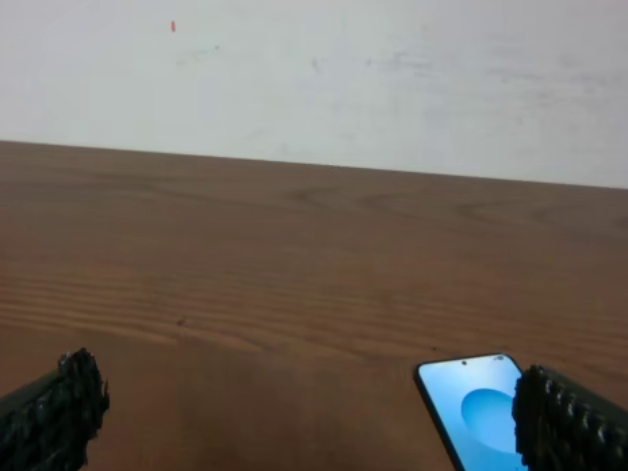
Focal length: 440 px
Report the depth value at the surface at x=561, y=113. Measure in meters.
0.57 m

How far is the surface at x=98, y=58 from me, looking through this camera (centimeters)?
57 cm

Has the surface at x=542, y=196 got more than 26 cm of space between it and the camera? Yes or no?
yes

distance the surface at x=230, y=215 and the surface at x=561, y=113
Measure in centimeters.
44 cm

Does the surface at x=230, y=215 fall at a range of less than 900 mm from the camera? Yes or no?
yes

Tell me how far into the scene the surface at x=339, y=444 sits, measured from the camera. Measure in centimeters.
27 cm

